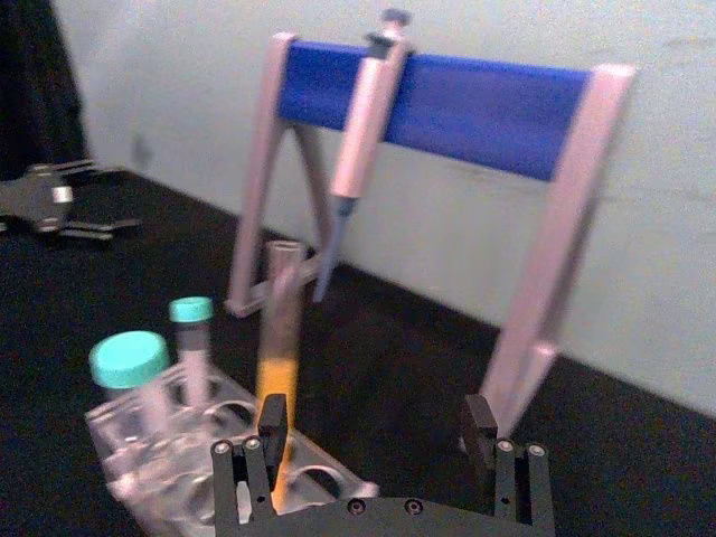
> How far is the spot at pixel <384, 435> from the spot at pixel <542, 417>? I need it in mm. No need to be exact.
138
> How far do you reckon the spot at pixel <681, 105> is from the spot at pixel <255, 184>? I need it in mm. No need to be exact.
355
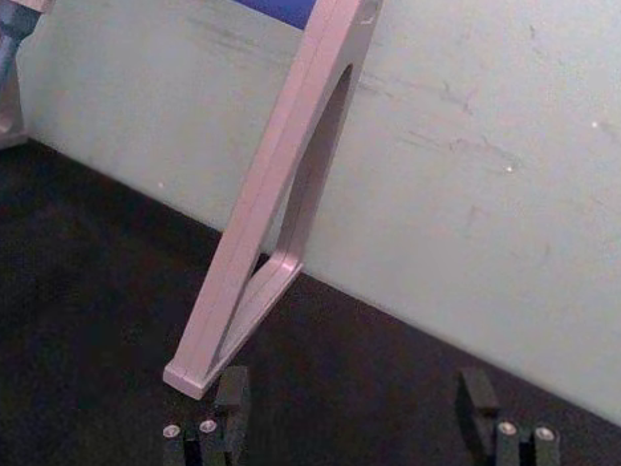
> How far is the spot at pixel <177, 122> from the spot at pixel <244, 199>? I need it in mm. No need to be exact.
202
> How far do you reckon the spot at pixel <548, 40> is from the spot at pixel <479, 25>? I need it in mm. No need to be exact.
46
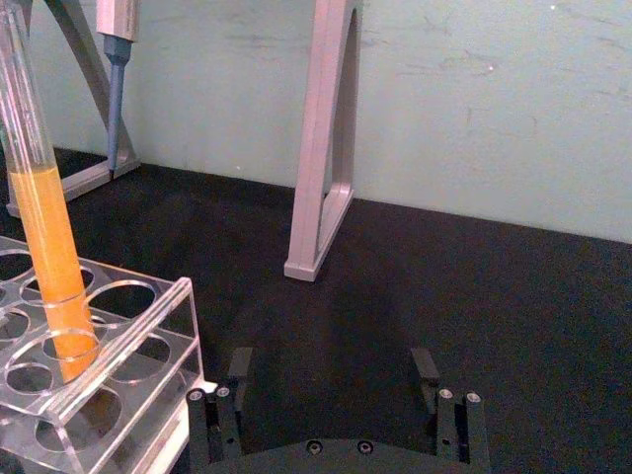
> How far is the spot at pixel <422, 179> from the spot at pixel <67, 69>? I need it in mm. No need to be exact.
457
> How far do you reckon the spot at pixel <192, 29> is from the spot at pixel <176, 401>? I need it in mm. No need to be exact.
382
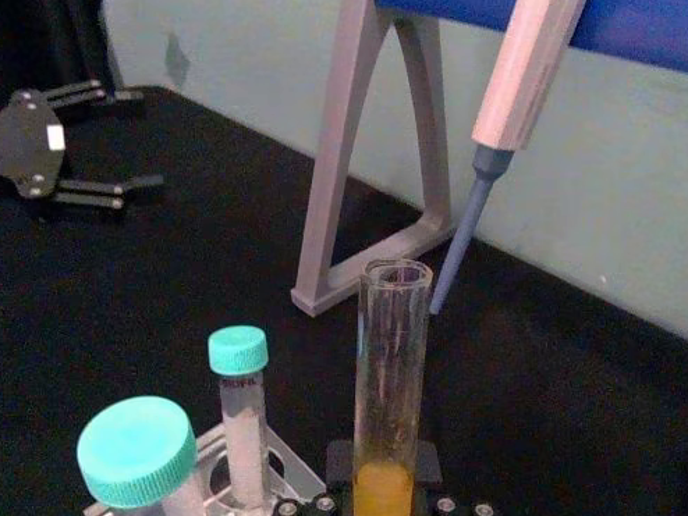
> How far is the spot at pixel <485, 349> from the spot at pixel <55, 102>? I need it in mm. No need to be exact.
323
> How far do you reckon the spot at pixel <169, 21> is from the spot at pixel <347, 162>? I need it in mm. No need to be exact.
514
